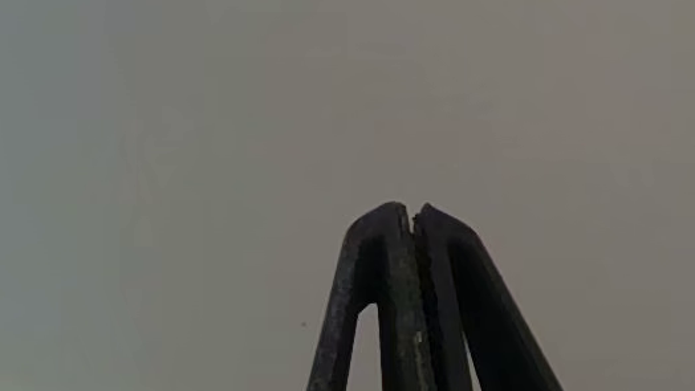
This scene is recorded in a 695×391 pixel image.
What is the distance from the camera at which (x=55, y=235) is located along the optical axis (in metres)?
0.80

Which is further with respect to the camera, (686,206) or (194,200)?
(194,200)

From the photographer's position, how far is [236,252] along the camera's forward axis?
75.9 cm

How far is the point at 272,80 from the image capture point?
0.65 meters

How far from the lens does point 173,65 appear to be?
66.5 centimetres

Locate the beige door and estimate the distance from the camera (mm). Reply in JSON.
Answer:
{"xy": [410, 20], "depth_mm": 598}

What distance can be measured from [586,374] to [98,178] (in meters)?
0.46

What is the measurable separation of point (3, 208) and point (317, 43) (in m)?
0.37

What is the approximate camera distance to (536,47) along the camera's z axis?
1.923 feet

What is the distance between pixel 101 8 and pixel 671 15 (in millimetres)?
401

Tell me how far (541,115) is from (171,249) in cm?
35.5

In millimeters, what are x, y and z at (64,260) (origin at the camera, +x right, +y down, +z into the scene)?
(-274, 64, 823)

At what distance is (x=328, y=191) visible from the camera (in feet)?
2.29

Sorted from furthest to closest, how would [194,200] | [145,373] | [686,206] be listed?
1. [145,373]
2. [194,200]
3. [686,206]

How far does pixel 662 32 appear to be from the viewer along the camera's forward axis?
0.56 m

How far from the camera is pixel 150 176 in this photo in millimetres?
734

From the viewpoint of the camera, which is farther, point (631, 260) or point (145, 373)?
point (145, 373)

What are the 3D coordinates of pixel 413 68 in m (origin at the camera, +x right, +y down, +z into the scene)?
(0.045, -0.088, 0.618)
